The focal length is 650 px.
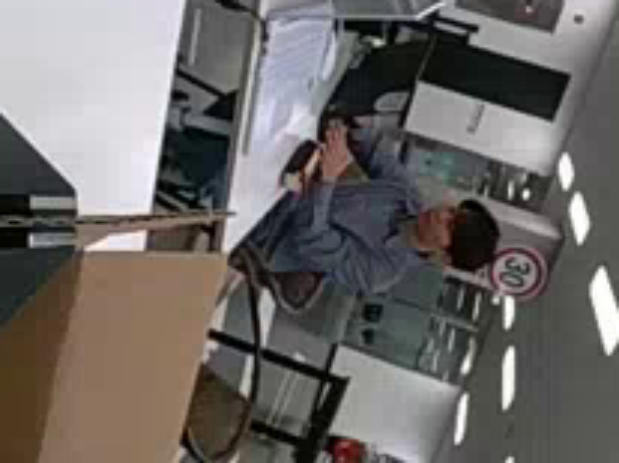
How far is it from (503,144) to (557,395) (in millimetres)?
3286

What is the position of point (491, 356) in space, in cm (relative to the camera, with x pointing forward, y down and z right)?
(829.9, 162.3, 236.6)

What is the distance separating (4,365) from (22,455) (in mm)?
37

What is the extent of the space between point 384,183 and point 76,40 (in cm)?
174.0

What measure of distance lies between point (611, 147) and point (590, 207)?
2.130ft

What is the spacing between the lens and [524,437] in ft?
21.701

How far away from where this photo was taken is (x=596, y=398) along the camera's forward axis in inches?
195.38

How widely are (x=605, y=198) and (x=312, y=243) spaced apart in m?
4.979

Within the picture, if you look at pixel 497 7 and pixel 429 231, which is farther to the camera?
pixel 497 7

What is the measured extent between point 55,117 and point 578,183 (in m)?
7.437

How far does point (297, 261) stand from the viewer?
6.872ft

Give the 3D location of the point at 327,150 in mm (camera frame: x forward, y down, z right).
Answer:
(1826, -229, 53)

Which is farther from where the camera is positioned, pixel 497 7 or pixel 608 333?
pixel 497 7

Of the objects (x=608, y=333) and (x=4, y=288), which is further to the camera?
(x=608, y=333)

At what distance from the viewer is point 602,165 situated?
21.608ft

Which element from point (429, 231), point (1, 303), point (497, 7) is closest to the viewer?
point (1, 303)

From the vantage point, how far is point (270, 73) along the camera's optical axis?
124.0 cm

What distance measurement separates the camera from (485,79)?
7.684 meters

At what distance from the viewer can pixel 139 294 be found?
289 mm

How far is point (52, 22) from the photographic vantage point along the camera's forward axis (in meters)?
0.376

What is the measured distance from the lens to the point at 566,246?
22.554ft

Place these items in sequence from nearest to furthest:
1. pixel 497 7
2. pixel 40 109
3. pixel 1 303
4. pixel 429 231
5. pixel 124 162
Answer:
pixel 1 303, pixel 40 109, pixel 124 162, pixel 429 231, pixel 497 7

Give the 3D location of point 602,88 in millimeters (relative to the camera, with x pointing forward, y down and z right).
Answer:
(7313, -1668, 3400)
